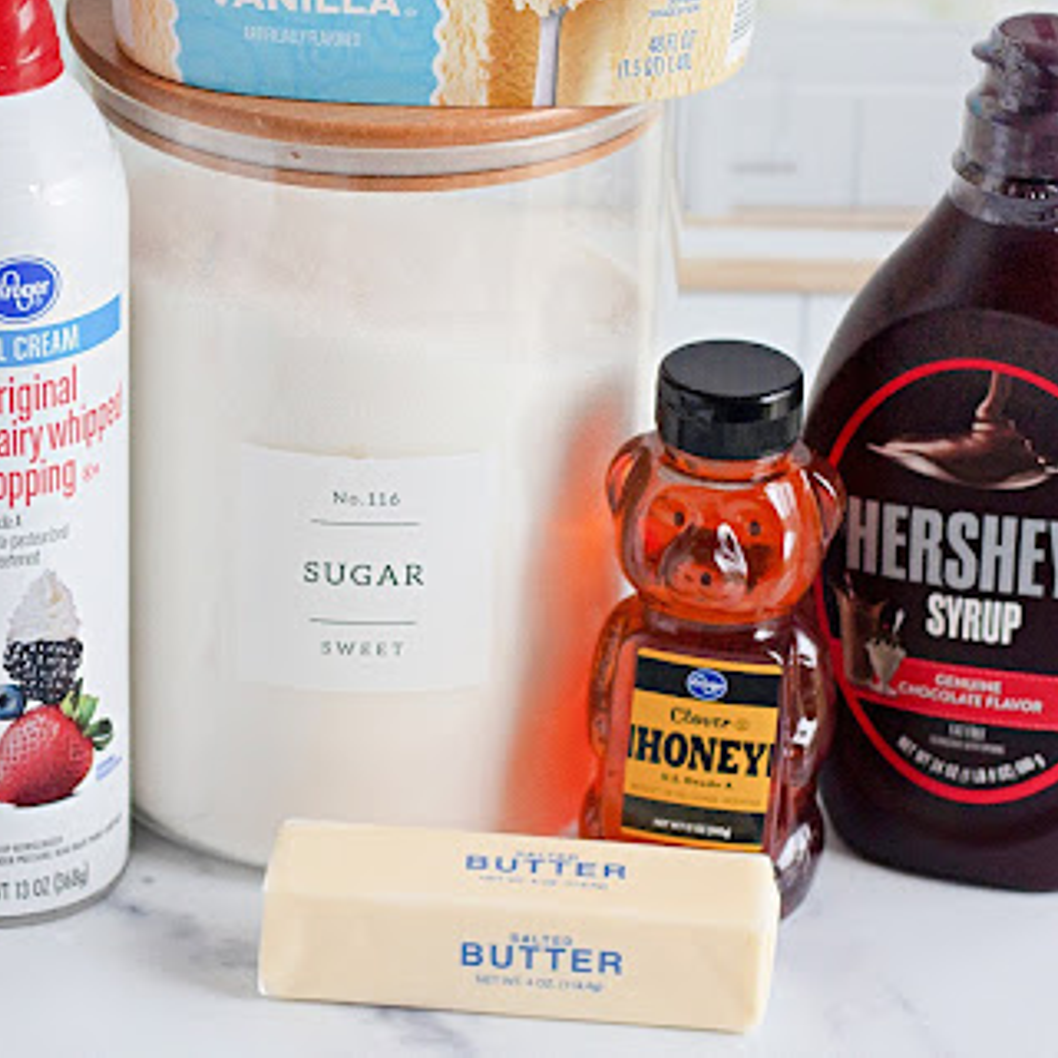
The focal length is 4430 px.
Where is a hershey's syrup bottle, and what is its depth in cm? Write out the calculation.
Position in the image: (1016, 507)
Opposite edges: (1003, 884), (1036, 18)
Size in the image = √((1036 − 1003)² + (884 − 18)²) = 867 px
True size ≈ 21.4 cm
Distance = focal length × true size / size in the image = 4430 × 21.4 / 867 = 109.3 cm
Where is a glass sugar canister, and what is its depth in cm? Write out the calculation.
Position in the image: (375, 444)
Opposite edges: (362, 821), (381, 107)
Size in the image = √((381 − 362)² + (821 − 107)²) = 714 px
True size ≈ 17.6 cm
Distance = focal length × true size / size in the image = 4430 × 17.6 / 714 = 109.2 cm
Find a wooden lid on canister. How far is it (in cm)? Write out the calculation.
Position in the image: (335, 123)
Opposite edges: (90, 77), (626, 143)
Size in the image = √((626 − 90)² + (143 − 77)²) = 540 px
True size ≈ 12.9 cm
Distance = focal length × true size / size in the image = 4430 × 12.9 / 540 = 105.8 cm
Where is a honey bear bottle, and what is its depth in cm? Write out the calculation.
Position in the image: (715, 619)
Opposite edges: (709, 844), (722, 342)
Size in the image = √((722 − 709)² + (844 − 342)²) = 502 px
True size ≈ 12.4 cm
Distance = focal length × true size / size in the image = 4430 × 12.4 / 502 = 109.4 cm
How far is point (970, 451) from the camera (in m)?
1.091
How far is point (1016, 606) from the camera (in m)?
1.101
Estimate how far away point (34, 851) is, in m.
1.108
